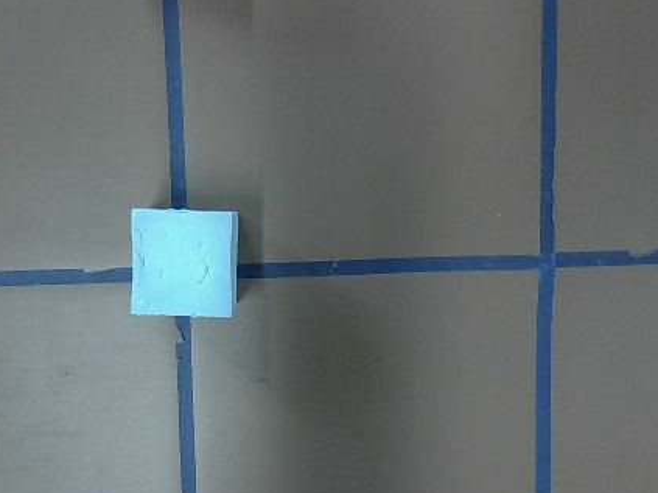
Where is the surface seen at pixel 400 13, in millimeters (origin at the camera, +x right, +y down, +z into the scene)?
(45, -148, 469)

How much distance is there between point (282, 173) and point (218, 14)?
0.108 meters

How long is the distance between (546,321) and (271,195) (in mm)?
200

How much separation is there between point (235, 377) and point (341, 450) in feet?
0.285

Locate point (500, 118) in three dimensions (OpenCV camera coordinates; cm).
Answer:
(11.0, -8.2, 47.9)

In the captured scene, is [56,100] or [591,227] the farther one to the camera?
[591,227]

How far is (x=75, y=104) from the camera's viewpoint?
1.491 ft

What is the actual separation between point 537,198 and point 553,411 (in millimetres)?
143

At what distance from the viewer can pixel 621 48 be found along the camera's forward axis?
1.584ft

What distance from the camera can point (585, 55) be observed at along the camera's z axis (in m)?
0.481

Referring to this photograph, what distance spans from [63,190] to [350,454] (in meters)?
0.259

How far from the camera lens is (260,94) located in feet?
1.524

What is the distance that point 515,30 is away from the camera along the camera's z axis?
47.6cm

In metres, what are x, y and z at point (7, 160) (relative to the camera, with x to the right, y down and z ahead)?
(-0.208, -0.056, 0.453)

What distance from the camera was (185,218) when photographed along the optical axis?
0.407m

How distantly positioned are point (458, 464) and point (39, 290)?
30.3cm

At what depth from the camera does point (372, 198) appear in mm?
475

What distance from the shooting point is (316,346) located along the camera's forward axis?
478 millimetres

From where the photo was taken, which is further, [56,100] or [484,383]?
[484,383]

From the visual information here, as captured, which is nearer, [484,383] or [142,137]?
[142,137]

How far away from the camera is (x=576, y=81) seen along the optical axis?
0.482 m
